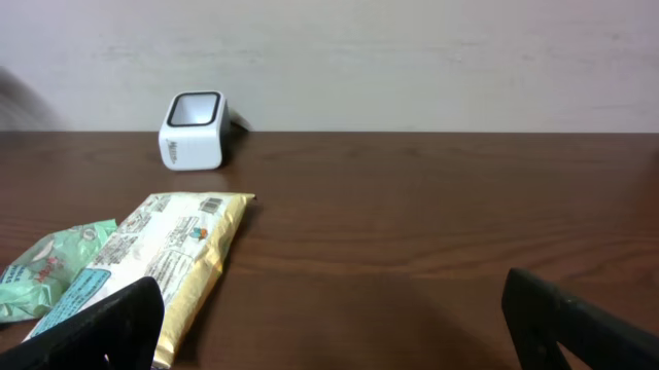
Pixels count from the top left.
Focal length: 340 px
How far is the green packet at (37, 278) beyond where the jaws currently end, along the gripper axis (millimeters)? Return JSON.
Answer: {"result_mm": 143}
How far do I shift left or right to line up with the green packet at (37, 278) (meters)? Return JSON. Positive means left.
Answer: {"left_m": 0.240}
